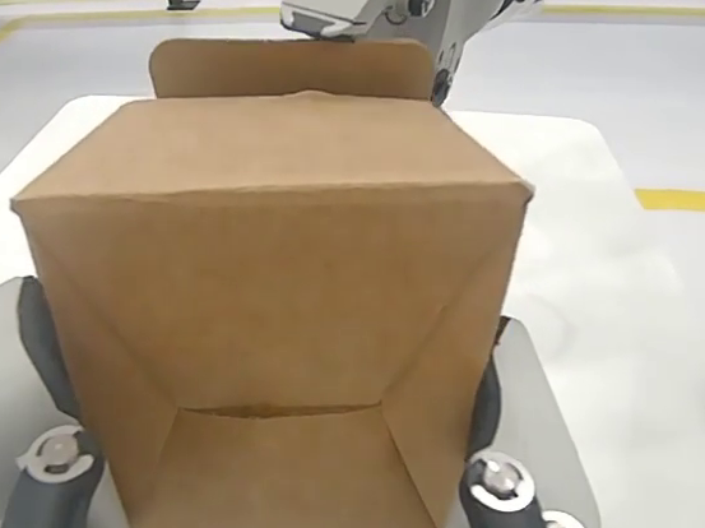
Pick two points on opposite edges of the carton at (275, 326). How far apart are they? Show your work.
True size ≈ 7.7 cm
Edges: (58, 329), (496, 324)
Apparent size = √((496 − 58)² + (329 − 324)²) = 438 px
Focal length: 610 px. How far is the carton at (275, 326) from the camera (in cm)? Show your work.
Distance = focal length × true size / apparent size = 610 × 7.7 / 438 = 10.7 cm
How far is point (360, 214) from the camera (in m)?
0.096
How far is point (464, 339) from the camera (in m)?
0.108
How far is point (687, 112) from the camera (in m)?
1.936
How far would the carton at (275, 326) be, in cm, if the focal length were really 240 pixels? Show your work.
Distance = focal length × true size / apparent size = 240 × 7.7 / 438 = 4.2 cm
